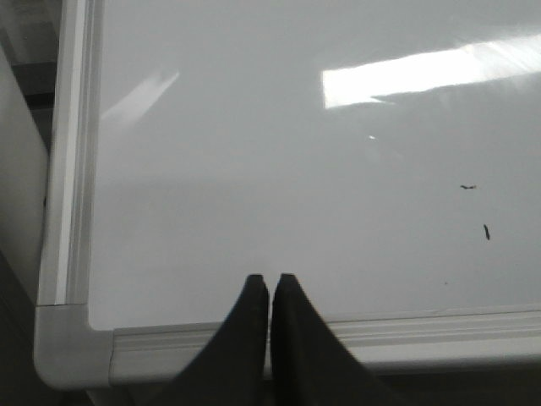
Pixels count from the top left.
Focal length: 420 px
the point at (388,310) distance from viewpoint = 15.8 centimeters
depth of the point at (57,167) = 17.4 centimeters
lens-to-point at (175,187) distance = 17.6 centimeters
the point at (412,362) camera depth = 15.2 centimeters
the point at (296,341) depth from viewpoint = 8.0 centimeters
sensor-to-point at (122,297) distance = 16.8 centimeters
